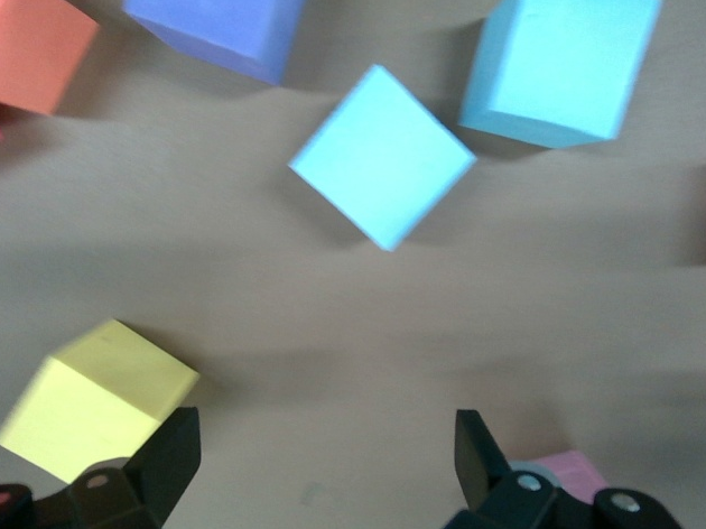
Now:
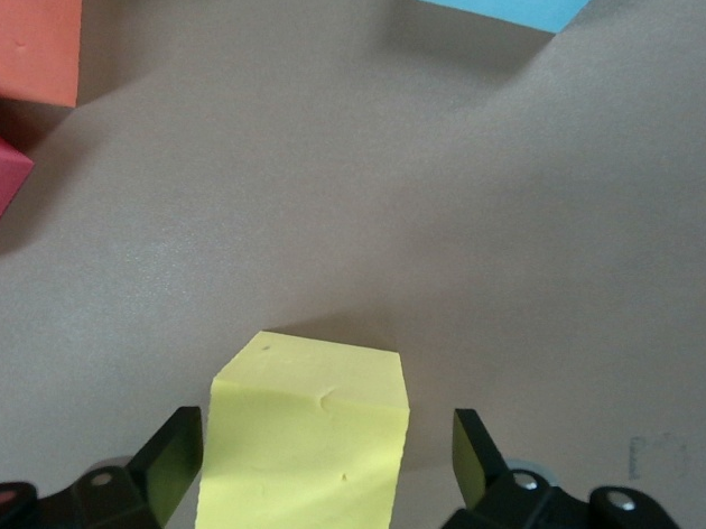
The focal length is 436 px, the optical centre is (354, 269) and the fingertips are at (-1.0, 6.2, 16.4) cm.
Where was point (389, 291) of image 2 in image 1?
[207, 336]
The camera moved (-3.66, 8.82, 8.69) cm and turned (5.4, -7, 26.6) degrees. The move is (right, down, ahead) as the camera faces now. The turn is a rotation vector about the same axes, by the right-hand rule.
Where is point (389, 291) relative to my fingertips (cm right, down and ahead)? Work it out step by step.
Match in image 1: (207, 336)
Lens distortion: small
Corrected for the turn = (207, 336) rotated by (-5.4, 7, -26.6) degrees = (314, 422)
Parallax in y = 422 - 291 = 131 px
Pixels from centre = 422 - 269 = 153 px
Depth = (focal length · move down - pixels from centre · move ahead) / parallax = (436 · 8.82 - 153 · 8.69) / 131 = (3845.52 - 1329.57) / 131 = 2515.95 / 131 = 19.2 cm
Right of the camera = (x - centre x) · depth / focal length = (389 - 354) · 19.2 / 436 = 1.5 cm
Down from the camera = (y - centre y) · depth / focal length = (291 - 269) · 19.2 / 436 = 1.0 cm
Offset = (right, down, depth) - fingertips = (1.5, 1.0, 19.2) - (-1.0, 6.2, 16.4) = (2.5, -5.2, 2.8) cm
Would the fingertips close on that exact spot? no
